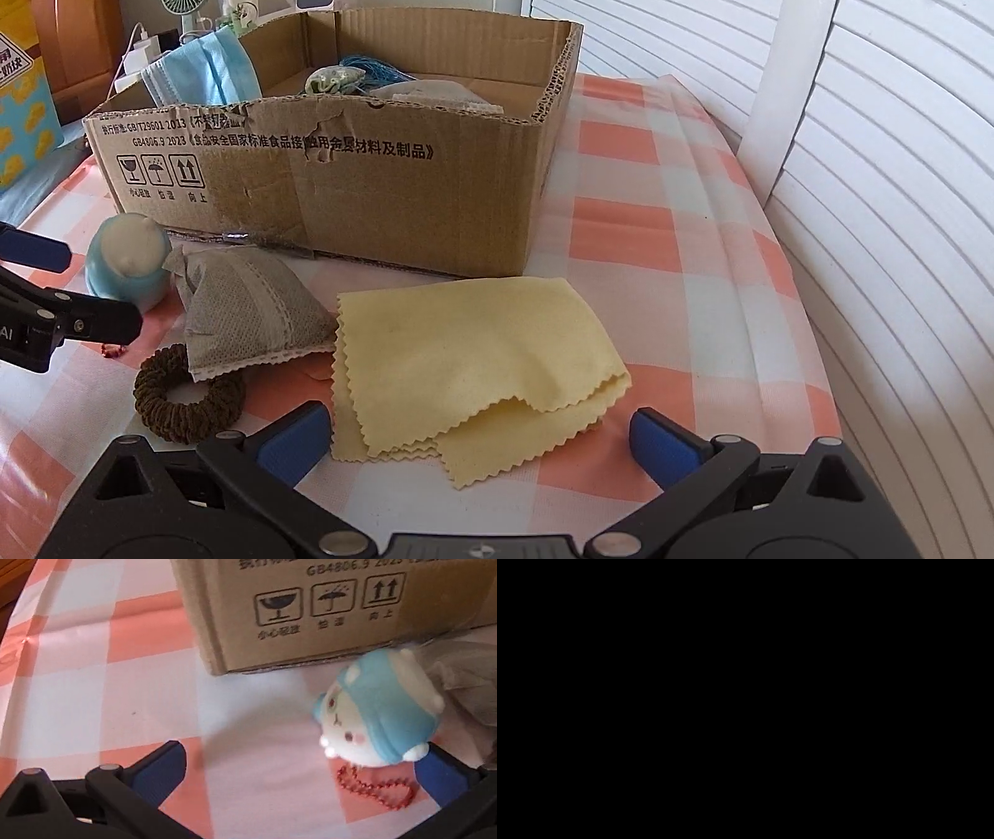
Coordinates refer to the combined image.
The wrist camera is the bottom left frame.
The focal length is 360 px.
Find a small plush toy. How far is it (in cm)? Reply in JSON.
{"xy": [377, 712], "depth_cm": 13.0}
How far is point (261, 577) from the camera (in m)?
0.137
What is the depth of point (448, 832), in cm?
6.4
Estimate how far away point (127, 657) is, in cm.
19.4
